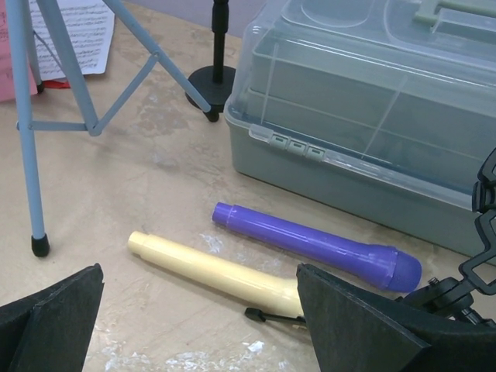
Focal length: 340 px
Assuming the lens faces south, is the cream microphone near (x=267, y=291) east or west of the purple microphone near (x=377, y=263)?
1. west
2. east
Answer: 2
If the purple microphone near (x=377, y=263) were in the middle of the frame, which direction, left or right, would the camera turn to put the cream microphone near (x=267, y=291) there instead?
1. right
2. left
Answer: 2
